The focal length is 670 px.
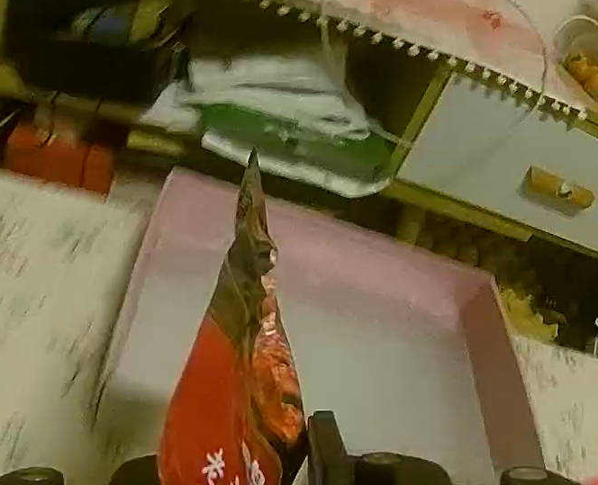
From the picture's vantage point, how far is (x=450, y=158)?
86.3cm

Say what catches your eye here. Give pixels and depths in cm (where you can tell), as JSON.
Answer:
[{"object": "pink box", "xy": [469, 306], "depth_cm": 49.4}, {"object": "red snack pouch", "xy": [240, 423]}]

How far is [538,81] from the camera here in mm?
806

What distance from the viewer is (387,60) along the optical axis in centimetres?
90.4

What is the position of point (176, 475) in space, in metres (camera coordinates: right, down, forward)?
(-0.016, 0.031, 0.084)

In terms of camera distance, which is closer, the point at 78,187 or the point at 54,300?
the point at 54,300

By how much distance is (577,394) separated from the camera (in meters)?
0.49

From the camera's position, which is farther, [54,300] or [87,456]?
[54,300]

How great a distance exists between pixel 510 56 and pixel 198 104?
1.299ft

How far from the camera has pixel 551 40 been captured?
104.0 centimetres

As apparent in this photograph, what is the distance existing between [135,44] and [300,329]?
44.2cm

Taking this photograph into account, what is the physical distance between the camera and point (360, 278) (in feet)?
1.60

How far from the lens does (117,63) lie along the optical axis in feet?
2.40

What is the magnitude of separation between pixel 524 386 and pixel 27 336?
296 mm

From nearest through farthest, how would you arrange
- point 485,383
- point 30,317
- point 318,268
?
1. point 30,317
2. point 485,383
3. point 318,268

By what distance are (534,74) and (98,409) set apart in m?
0.71

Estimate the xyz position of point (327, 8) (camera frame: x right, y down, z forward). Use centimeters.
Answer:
(3.3, -26.5, 72.9)

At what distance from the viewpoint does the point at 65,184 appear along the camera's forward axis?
843mm
